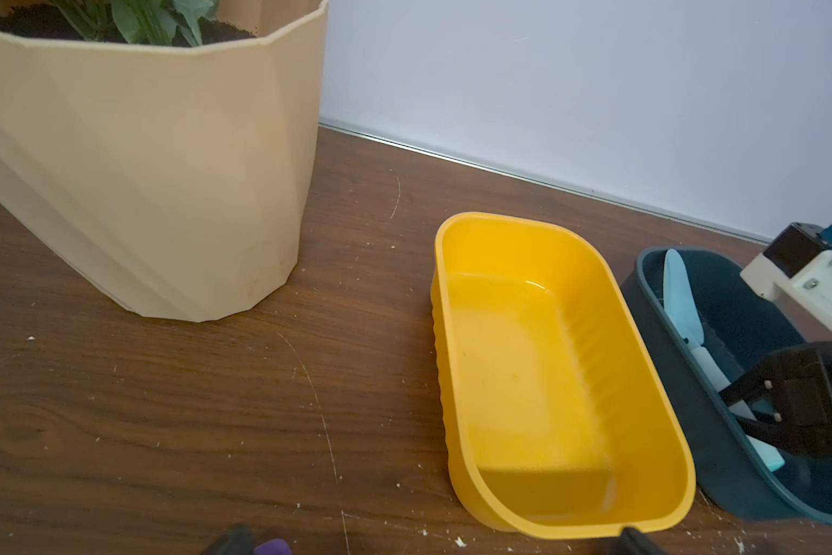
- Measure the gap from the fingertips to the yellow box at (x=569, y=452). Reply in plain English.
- 234 mm in a straight line.
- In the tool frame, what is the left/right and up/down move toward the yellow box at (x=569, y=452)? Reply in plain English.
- Move the gripper 115 mm right and 137 mm down.
